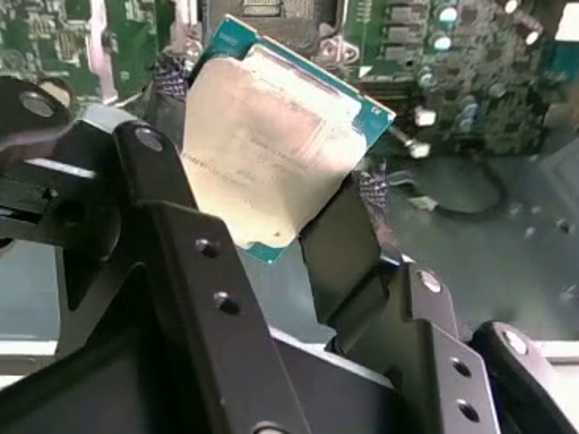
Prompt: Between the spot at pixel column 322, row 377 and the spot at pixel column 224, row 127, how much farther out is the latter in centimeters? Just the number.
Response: 5.3

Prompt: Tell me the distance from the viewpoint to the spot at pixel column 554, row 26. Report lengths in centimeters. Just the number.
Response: 30.7

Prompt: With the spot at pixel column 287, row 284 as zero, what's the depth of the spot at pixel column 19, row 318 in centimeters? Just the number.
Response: -4.2

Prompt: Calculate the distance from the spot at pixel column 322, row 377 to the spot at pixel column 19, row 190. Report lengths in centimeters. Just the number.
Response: 5.4

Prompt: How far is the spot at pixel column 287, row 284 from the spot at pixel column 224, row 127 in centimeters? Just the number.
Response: 15.4

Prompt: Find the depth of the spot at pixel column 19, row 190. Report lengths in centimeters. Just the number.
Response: 9.5

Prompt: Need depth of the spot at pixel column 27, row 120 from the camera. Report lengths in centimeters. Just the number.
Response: 9.3

